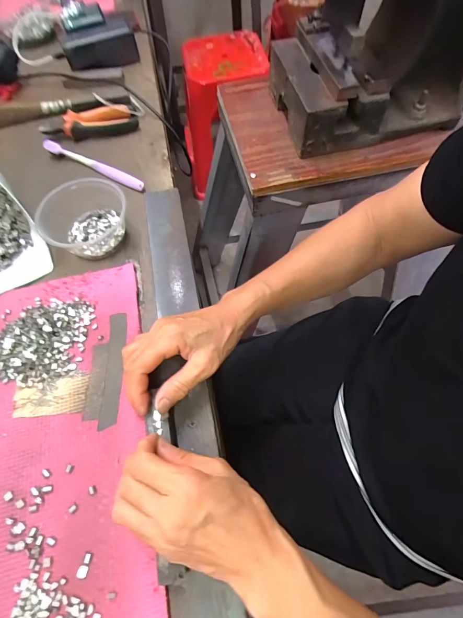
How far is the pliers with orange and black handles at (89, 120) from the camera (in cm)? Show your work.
Edge pixels: (39, 130), (138, 118)
Actual size across the view ≈ 16.2 cm
Size in pixels = √((138 - 39)² + (130 - 118)²) = 100 px
Focal length ≈ 320 px
Distance from the camera = focal length · actual size / size in pixels = 320 · 16.2 / 100 = 51.8 cm
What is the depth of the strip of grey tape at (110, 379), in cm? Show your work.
Edge pixels: (120, 313), (107, 428)
Actual size across the view ≈ 12.4 cm
Size in pixels = √((120 - 107)² + (428 - 313)²) = 116 px
Distance from the camera = focal length · actual size / size in pixels = 320 · 12.4 / 116 = 34.2 cm
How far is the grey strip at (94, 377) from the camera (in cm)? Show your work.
Edge pixels: (102, 343), (89, 420)
Actual size across the view ≈ 8.1 cm
Size in pixels = √((102 - 89)² + (420 - 343)²) = 78 px
Distance from the camera = focal length · actual size / size in pixels = 320 · 8.1 / 78 = 33.2 cm
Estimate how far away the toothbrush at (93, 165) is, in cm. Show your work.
Edge pixels: (42, 143), (144, 188)
Actual size across the view ≈ 16.6 cm
Size in pixels = √((144 - 42)² + (188 - 143)²) = 111 px
Distance from the camera = focal length · actual size / size in pixels = 320 · 16.6 / 111 = 47.9 cm
